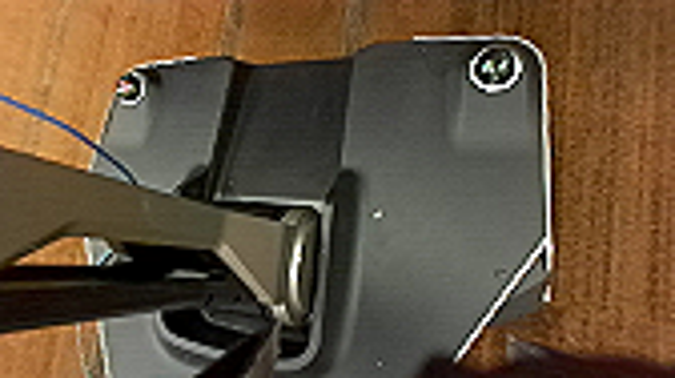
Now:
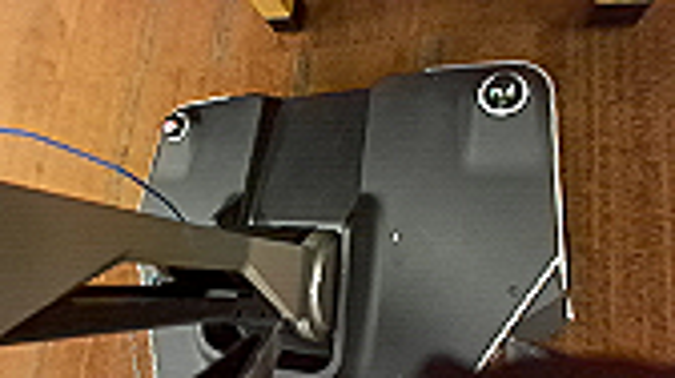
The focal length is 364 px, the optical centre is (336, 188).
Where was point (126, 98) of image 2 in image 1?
[50, 34]
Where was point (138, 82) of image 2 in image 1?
[63, 18]
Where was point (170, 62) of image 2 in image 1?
[98, 0]
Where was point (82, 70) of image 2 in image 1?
[1, 3]
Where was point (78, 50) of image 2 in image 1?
out of view
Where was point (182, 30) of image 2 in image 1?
out of view
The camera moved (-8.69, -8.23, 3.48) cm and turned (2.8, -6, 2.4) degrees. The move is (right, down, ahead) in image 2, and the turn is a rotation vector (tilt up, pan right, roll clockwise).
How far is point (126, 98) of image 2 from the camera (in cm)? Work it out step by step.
In image 1: (50, 34)
Lens distortion: small
With the camera's turn undone = (50, 34) rotated by (-2.8, 6, -2.4) degrees = (106, 75)
Shift in y = 75 − 98 = -23 px
Pixels from centre = 75 − 188 = -113 px
Depth = (focal length × move down − pixels from centre × move ahead) ÷ shift = (364 × (-8.23) − (-113) × 3.48) ÷ (-23) = (-2995.72 − (-393.24)) ÷ (-23) = -2602.48 ÷ (-23) = 113.2 cm
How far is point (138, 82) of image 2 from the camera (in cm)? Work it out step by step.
In image 1: (63, 18)
Lens distortion: small
With the camera's turn undone = (63, 18) rotated by (-2.8, 6, -2.4) degrees = (117, 60)
Shift in y = 60 − 82 = -22 px
Pixels from centre = 60 − 188 = -128 px
Depth = (focal length × move down − pixels from centre × move ahead) ÷ shift = (364 × (-8.23) − (-128) × 3.48) ÷ (-22) = (-2995.72 − (-445.44)) ÷ (-22) = -2550.28 ÷ (-22) = 115.9 cm
